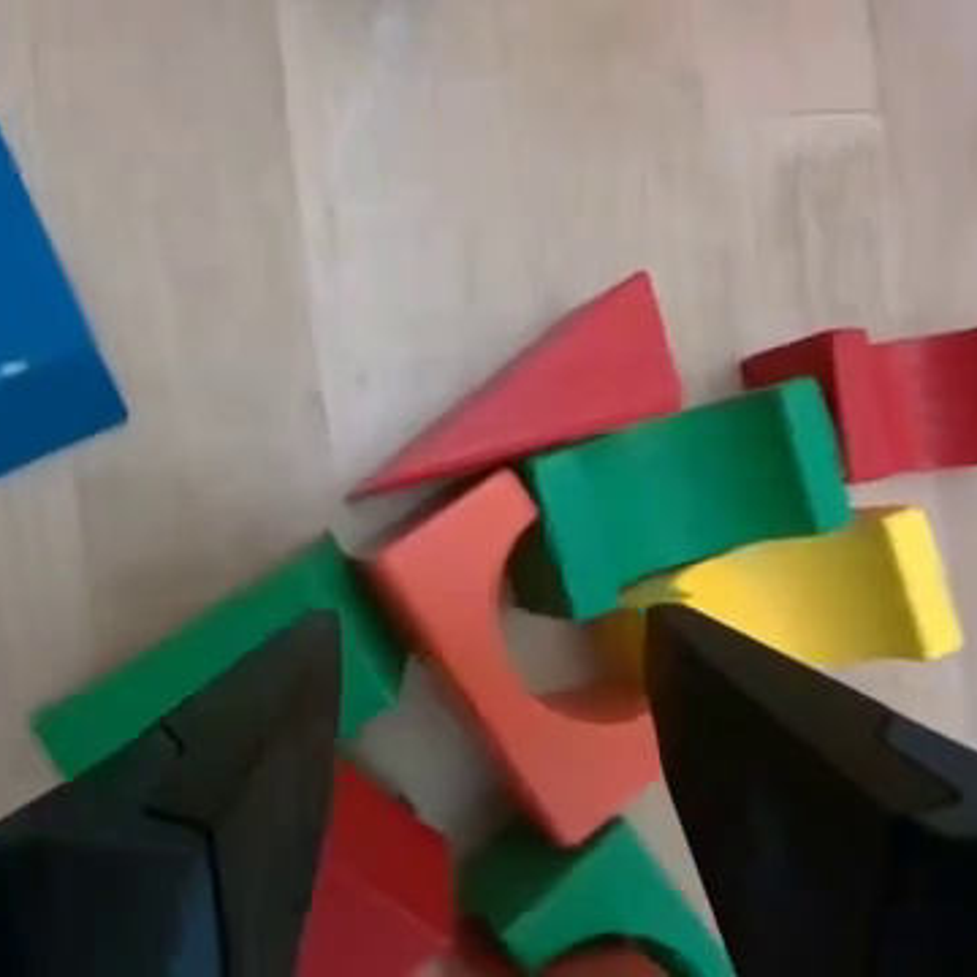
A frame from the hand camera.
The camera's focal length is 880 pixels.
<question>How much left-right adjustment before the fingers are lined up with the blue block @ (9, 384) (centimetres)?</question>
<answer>Maybe 7.4 centimetres left.</answer>
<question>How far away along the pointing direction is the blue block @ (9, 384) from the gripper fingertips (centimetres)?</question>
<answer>About 4.1 centimetres.</answer>
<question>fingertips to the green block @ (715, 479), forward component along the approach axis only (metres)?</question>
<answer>Around 0.058 metres forward.</answer>
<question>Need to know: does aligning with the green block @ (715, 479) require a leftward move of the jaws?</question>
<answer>no</answer>
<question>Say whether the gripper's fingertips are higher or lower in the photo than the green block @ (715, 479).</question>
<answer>In the photo, the gripper's fingertips appear lower than the green block @ (715, 479).</answer>
